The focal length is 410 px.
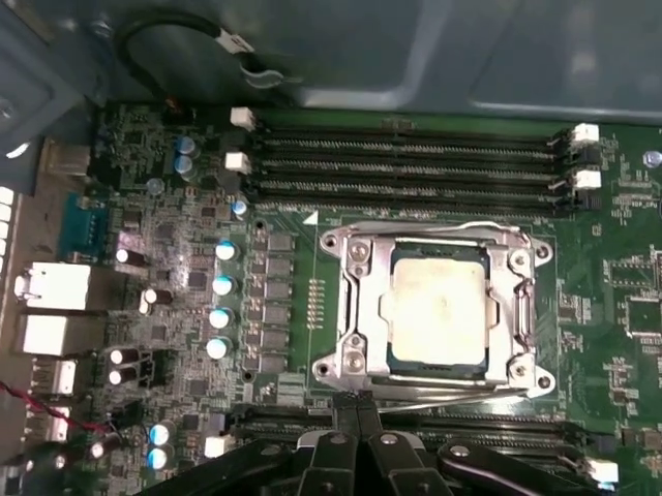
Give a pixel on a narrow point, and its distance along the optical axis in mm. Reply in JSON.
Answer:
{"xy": [356, 399], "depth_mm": 154}

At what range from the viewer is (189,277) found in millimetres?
181

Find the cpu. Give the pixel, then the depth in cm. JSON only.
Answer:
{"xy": [437, 309], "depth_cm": 17.1}

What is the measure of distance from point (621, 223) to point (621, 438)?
0.093 metres

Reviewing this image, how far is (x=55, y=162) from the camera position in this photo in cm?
16.3

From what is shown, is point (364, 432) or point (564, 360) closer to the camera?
point (364, 432)

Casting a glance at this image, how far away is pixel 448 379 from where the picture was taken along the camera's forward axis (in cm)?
16.7

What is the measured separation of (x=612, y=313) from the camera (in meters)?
0.178

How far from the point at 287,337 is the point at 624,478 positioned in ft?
0.497

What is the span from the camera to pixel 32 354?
0.155 meters

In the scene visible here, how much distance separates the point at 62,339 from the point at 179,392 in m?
0.050

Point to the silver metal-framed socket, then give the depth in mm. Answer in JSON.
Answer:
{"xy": [350, 305], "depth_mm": 175}

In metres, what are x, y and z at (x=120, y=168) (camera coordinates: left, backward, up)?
(0.096, -0.189, 0.039)

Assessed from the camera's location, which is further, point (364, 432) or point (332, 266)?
point (332, 266)

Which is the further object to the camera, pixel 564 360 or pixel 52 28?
pixel 564 360

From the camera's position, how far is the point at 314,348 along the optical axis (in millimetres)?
176

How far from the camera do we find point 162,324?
17.9 centimetres

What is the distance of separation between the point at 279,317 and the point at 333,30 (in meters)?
0.112

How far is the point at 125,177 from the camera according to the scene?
0.620ft

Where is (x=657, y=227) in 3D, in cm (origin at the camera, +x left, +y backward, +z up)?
(-14.8, -18.3, 1.1)
